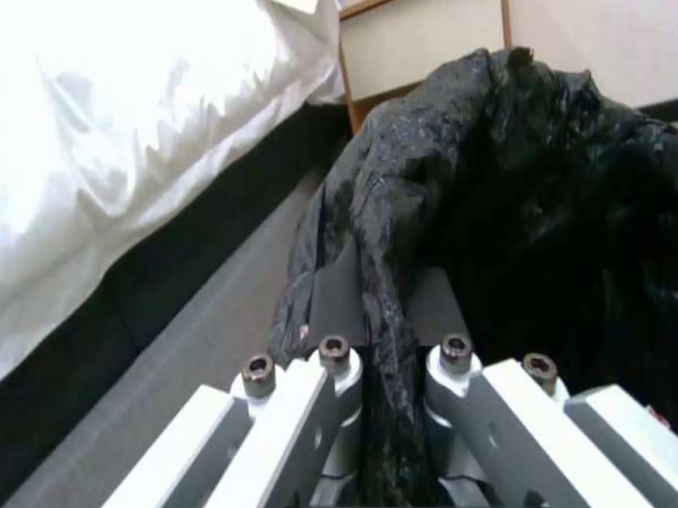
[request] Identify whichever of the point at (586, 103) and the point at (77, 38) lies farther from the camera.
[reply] point at (77, 38)
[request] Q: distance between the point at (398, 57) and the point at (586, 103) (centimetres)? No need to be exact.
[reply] 78
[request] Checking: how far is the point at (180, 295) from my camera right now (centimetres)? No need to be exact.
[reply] 56
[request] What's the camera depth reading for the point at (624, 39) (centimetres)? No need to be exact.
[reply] 100
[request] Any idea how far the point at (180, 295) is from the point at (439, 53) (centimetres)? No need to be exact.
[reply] 68
